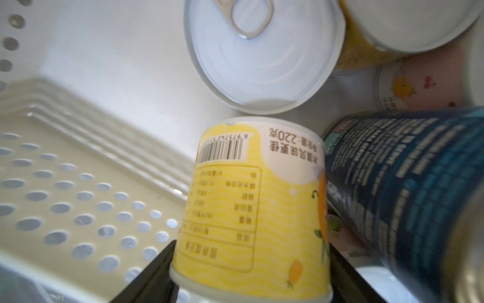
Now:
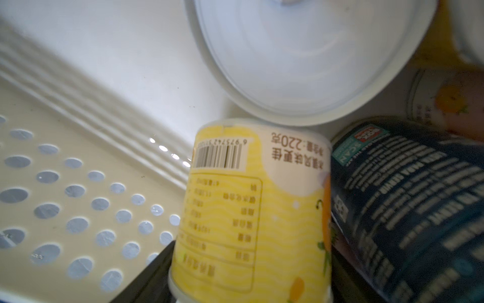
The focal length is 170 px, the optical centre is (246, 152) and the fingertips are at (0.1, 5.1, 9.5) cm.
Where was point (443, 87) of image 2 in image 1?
[394, 79]
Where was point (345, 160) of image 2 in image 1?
[329, 150]
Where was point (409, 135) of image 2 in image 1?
[372, 117]
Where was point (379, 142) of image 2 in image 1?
[351, 128]
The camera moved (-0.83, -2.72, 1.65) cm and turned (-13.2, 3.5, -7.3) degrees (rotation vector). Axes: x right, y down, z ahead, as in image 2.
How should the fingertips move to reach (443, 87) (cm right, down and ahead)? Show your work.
In image 1: (394, 79)
Lens distortion: small
Without the rotation = (394, 79) rotated by (13.2, -3.5, 7.3) degrees = (404, 54)
Shift in x = 404 − 443 = -39 px
Pixels from centre = 404 − 246 = 158 px
Depth = (focal length × move right − pixels from centre × move ahead) / shift = (170 × (-0.83) − 158 × 1.65) / (-39) = (-141.1 − 260.7) / (-39) = -401.8 / (-39) = 10.3 cm
Right of the camera ≈ 12.0 cm
Down from the camera ≈ -3.7 cm
Offset = (right, down, depth) − fingertips = (12.0, -3.7, 10.3) − (0.1, 5.1, 9.5) = (11.9, -8.8, 0.8) cm
Between the fingers? no
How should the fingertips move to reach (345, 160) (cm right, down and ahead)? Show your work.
In image 1: (329, 150)
Lens distortion: small
Without the rotation = (329, 150) rotated by (13.2, -3.5, 7.3) degrees = (320, 121)
Shift in y = 121 − 160 = -39 px
Pixels from centre = 121 − 152 = -31 px
Depth = (focal length × move down − pixels from centre × move ahead) / shift = (170 × (-2.72) − (-31) × 1.65) / (-39) = (-462.4 − (-51.15)) / (-39) = -411.25 / (-39) = 10.5 cm
Right of the camera = (x − centre x) × depth / focal length = (345 − 246) × 10.5 / 170 = 6.1 cm
Down from the camera = (y − centre y) × depth / focal length = (160 − 152) × 10.5 / 170 = 0.5 cm
Offset = (right, down, depth) − fingertips = (6.1, 0.5, 10.5) − (0.1, 5.1, 9.5) = (6.0, -4.6, 1.0) cm
Between the fingers? no
